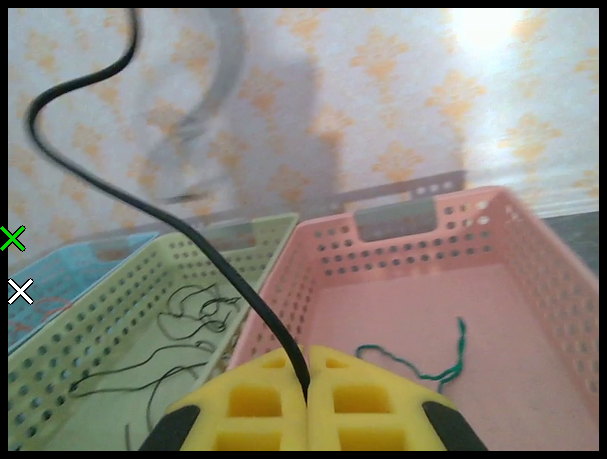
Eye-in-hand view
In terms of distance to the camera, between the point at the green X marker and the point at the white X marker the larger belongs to the point at the green X marker.
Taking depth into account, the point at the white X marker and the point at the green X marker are 23.2 centimetres apart.
